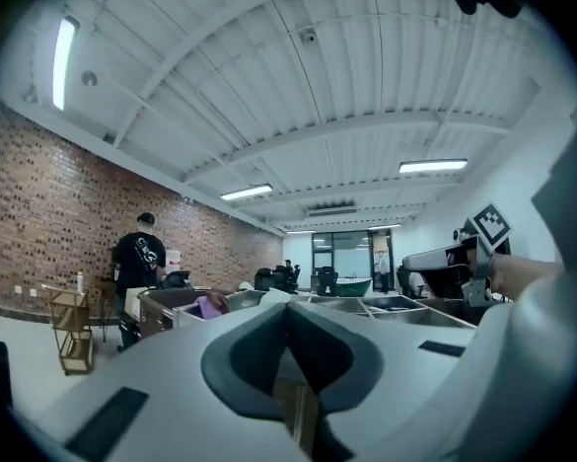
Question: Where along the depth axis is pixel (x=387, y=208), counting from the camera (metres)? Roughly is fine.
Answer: Approximately 4.32 m

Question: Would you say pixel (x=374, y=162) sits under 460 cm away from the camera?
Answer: Yes

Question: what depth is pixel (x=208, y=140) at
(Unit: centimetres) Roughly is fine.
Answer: Approximately 207 cm

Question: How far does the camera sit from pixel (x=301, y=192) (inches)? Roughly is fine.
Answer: Approximately 153 in

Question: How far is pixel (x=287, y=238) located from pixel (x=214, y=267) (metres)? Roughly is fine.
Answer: Approximately 2.94 m

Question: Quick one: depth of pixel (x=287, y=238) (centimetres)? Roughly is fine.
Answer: Approximately 581 cm

